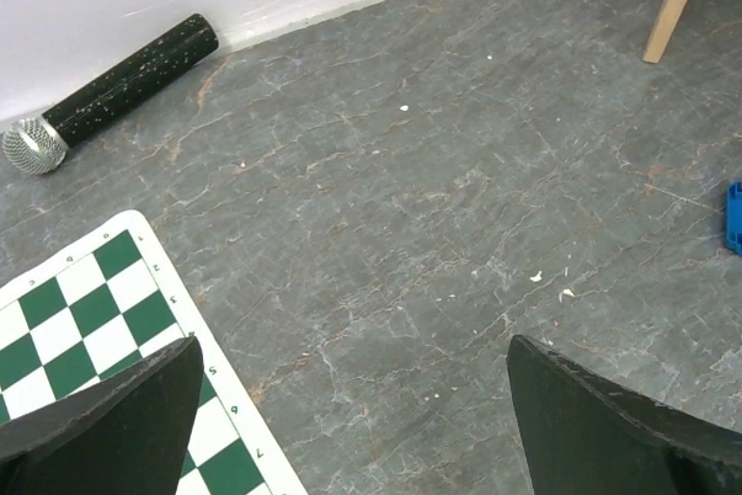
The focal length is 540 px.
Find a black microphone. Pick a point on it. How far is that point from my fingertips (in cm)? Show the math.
Where the fingertips would meet: at (354, 350), depth ~ 14.9 cm
Black microphone: at (39, 139), depth ~ 48.5 cm
Ahead = object depth - fingertip depth = 48.5 - 14.9 = 33.6 cm
Right of the fingertips ~ -29.3 cm
Down from the fingertips ~ -15.1 cm
Distance = sqrt(ahead**2 + right**2 + down**2) = sqrt(33.6**2 + (-29.3)**2 + (-15.1)**2) = 47.1 cm
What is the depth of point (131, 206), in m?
0.490
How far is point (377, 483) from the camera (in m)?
0.358
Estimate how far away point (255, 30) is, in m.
0.572
